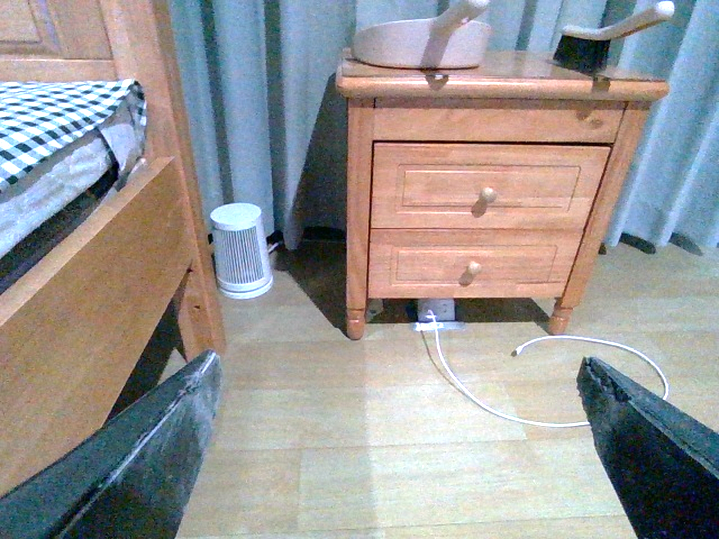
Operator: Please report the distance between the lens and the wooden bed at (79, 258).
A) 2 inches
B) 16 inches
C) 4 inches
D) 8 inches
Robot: B
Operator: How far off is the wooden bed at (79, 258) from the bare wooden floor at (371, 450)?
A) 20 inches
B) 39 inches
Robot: A
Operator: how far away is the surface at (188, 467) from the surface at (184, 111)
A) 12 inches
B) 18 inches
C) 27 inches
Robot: C
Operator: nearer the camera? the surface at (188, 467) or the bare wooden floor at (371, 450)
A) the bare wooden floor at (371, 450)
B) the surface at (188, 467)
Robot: B
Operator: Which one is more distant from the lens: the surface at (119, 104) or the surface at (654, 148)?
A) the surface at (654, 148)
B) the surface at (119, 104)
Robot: A
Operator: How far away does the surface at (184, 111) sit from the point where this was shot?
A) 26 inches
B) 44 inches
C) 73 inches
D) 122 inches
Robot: A
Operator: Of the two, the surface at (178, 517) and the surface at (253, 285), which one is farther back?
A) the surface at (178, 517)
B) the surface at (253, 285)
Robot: B
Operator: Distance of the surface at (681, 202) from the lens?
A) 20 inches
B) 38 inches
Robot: B
